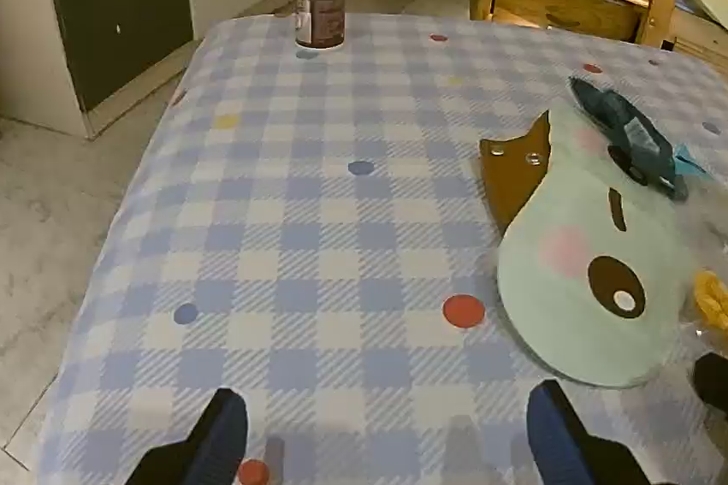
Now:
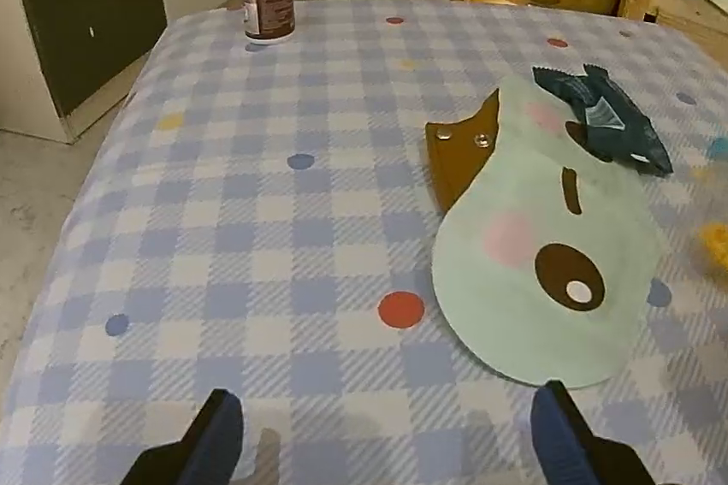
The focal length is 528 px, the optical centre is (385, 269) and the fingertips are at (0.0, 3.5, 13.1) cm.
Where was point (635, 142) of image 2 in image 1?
[666, 166]
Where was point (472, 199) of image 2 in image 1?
[531, 213]
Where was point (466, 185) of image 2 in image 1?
[524, 199]
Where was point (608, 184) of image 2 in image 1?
[646, 205]
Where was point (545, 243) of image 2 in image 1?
[596, 255]
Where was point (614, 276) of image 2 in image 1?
[653, 288]
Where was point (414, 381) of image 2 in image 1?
[477, 377]
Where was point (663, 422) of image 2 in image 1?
[692, 421]
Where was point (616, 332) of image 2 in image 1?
[654, 338]
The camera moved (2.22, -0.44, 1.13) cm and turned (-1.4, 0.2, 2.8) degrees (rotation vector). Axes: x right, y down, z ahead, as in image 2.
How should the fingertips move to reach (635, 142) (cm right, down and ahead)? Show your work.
In image 1: (666, 166)
Lens distortion: too large to triangulate
Depth ≈ 22.3 cm
Right of the camera ≈ 11.7 cm
Down from the camera ≈ -6.0 cm
Offset = (right, down, depth) - fingertips = (11.7, -6.0, 22.3) - (0.0, 3.5, 13.1) = (11.7, -9.5, 9.2) cm
Between the fingers? no
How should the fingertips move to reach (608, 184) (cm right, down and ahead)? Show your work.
In image 1: (646, 205)
Lens distortion: too large to triangulate
Depth ≈ 21.0 cm
Right of the camera ≈ 9.5 cm
Down from the camera ≈ -3.7 cm
Offset = (right, down, depth) - fingertips = (9.5, -3.7, 21.0) - (0.0, 3.5, 13.1) = (9.5, -7.2, 7.9) cm
Between the fingers? no
